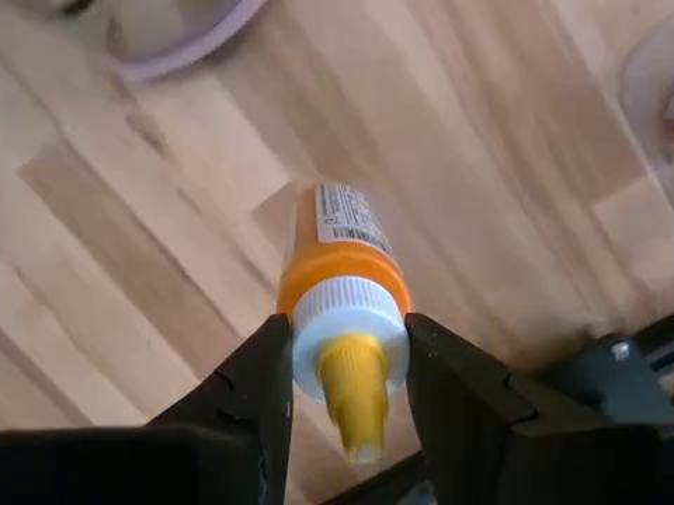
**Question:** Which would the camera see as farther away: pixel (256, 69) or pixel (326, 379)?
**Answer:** pixel (256, 69)

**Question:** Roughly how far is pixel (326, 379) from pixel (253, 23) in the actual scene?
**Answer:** about 8.5 in

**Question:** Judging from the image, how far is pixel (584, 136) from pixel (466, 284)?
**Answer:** about 4.1 in

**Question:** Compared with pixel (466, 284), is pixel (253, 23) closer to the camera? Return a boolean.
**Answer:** true

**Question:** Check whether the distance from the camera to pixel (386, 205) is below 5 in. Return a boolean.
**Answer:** false

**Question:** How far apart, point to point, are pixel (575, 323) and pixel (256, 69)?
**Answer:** about 9.6 in

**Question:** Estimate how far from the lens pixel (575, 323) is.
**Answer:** about 11.4 in

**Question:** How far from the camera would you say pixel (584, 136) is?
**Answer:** about 10.1 in

